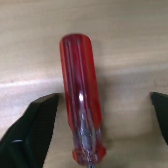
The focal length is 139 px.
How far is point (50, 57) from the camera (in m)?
0.108
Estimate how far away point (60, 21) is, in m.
0.110
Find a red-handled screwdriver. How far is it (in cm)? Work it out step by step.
Pixel: (81, 101)
Opposite edges: (65, 103), (99, 98)
Apparent size = sqrt((99 - 65)^2 + (103 - 98)^2) = 34 px
Physical size: about 2.3 cm
Distance = focal length * physical size / apparent size = 139 * 2.3 / 34 = 9.4 cm
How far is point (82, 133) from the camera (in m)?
0.089
